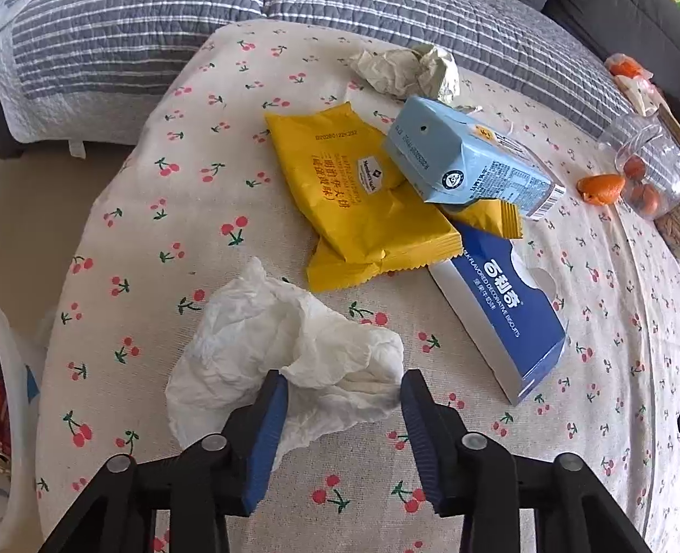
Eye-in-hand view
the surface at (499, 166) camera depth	0.142 m
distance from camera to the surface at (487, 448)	0.070 m
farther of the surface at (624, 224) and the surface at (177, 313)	The surface at (624, 224)
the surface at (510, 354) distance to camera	0.143 m
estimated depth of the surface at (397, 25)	0.295 m
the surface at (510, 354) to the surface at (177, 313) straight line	0.160 m
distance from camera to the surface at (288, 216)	0.171 m
